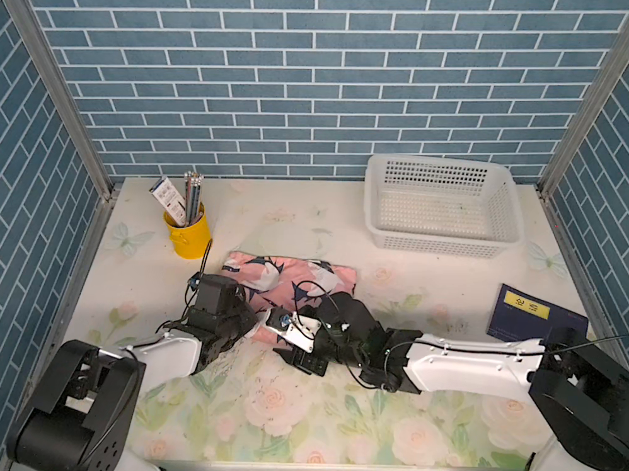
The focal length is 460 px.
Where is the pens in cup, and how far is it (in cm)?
(192, 182), 99.6 cm
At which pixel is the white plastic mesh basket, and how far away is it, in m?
(432, 206), 1.190 m
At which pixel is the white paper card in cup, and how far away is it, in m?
(162, 189), 0.984 m
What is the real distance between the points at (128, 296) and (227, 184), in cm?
38.5
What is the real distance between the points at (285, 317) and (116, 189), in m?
0.758
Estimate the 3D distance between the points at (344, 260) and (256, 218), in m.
0.257
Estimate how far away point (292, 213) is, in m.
1.178
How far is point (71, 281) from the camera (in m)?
1.100
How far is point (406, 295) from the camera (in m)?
1.016
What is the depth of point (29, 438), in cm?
44.8
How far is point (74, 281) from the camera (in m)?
1.101
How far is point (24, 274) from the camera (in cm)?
91.2
